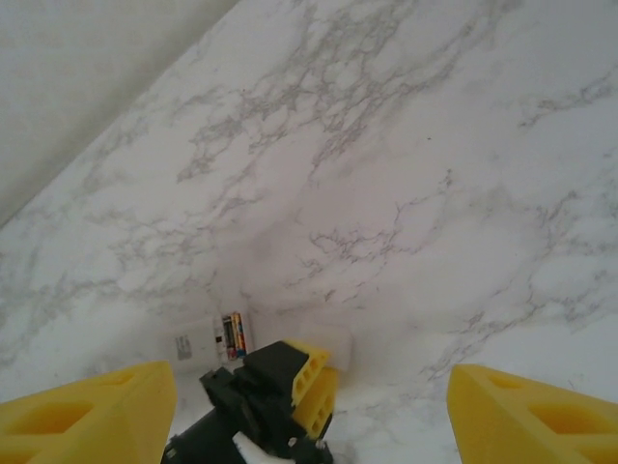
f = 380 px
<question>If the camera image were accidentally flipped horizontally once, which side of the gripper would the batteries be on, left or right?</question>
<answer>right</answer>
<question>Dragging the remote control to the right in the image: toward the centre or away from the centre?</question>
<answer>toward the centre</answer>
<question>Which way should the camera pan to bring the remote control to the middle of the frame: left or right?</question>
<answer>left</answer>
